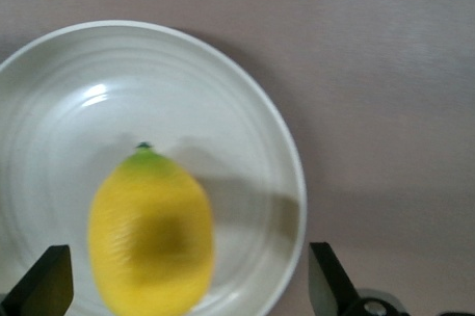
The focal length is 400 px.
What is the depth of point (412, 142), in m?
0.226
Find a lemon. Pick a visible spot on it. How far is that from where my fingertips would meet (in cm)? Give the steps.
Where the fingertips would meet: at (191, 249), depth ≈ 16.4 cm
Lemon: at (151, 217), depth ≈ 17.7 cm
Ahead = object depth − fingertip depth = 17.7 − 16.4 = 1.3 cm
Right of the fingertips ≈ -1.8 cm
Down from the fingertips ≈ -0.9 cm
Straight-line distance = √(ahead² + right² + down²) = √(1.3² + (-1.8)² + (-0.9)²) = 2.4 cm
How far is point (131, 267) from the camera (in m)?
0.174
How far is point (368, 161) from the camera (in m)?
0.230
